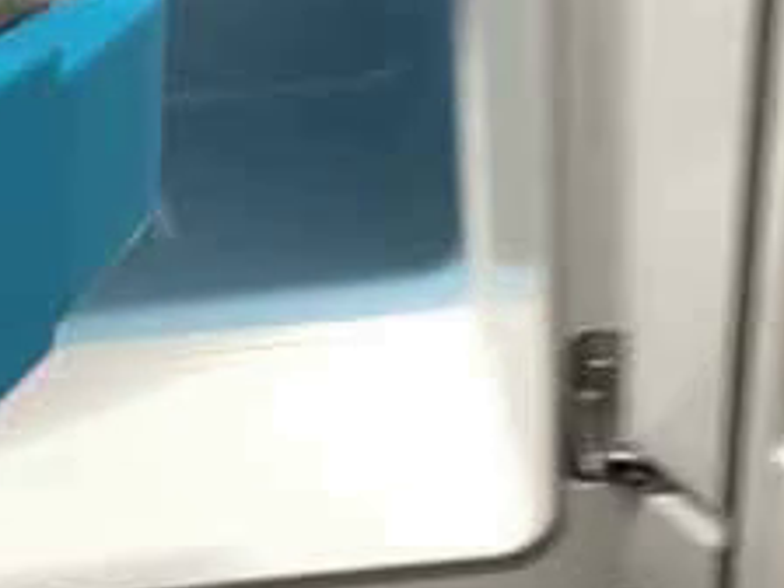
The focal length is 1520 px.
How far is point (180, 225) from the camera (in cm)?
39.9
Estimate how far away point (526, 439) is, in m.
0.294
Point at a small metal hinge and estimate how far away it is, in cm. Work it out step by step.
Position in the image: (596, 453)
Opposite edges: (571, 339), (625, 487)
Span in the image = √((625 − 571)² + (487 − 339)²) = 158 px
Actual span ≈ 2.8 cm
Depth = focal length × actual span ÷ span in the image = 1520 × 2.8 ÷ 158 = 26.9 cm
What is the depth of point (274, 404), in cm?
33.7
